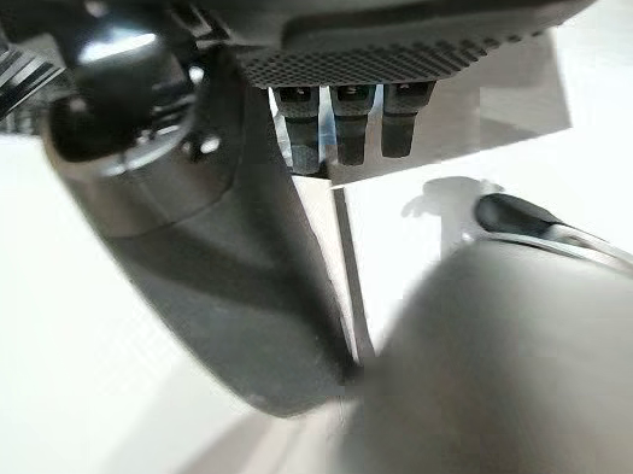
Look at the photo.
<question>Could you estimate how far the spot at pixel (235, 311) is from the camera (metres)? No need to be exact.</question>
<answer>0.07</answer>
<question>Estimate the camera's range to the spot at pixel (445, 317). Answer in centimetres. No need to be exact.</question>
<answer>12</answer>
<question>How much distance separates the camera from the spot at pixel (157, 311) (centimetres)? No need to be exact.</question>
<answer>7</answer>
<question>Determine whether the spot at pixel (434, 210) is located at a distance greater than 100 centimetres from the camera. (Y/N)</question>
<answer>N</answer>
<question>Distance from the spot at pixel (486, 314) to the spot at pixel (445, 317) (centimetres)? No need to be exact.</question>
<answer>3</answer>
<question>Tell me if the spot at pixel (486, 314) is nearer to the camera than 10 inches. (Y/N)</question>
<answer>Y</answer>
